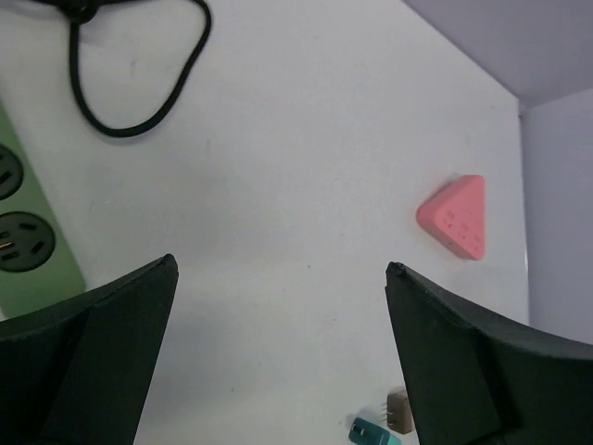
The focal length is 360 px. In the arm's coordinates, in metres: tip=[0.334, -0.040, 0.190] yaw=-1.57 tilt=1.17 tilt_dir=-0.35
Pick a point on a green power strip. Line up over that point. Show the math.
Green power strip: pixel (40, 273)
Where the gripper would land: (148, 275)
Error right in the picture ≈ -0.073 m
Error up in the picture ≈ -0.001 m
Picture right, in the arm's axes = (cos(yaw), sin(yaw)) = (cos(-1.57), sin(-1.57)) = (0.001, -1.000)
Picture up, in the arm's axes = (-sin(yaw), cos(yaw)) = (1.000, 0.001)
Move = error right × picture right + error up × picture up = -0.073 × (0.001, -1.000) + (-0.001) × (1.000, 0.001) = (-0.001, 0.073) m
Goal = tip + move = (0.334, -0.040) + (-0.001, 0.073) = (0.333, 0.033) m
Distance to move = √((-0.001)² + 0.073²) = 0.073 m
Lined up before the move (within 0.02 m)? 0.073 ≥ 0.02, so no
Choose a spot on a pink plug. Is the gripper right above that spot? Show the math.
Pink plug: pixel (454, 215)
Where the gripper would land: (148, 275)
Error right in the picture ≈ 0.411 m
Error up in the picture ≈ 0.096 m
Picture right, in the arm's axes = (cos(yaw), sin(yaw)) = (cos(-1.57), sin(-1.57)) = (0.001, -1.000)
Picture up, in the arm's axes = (-sin(yaw), cos(yaw)) = (1.000, 0.001)
Move = error right × picture right + error up × picture up = 0.411 × (0.001, -1.000) + 0.096 × (1.000, 0.001) = (0.096, -0.411) m
Goal = tip + move = (0.334, -0.040) + (0.096, -0.411) = (0.430, -0.451) m
Distance to move = √(0.096² + (-0.411)²) = 0.422 m
Lined up (within 0.02 m)? 0.422 ≥ 0.02, so no
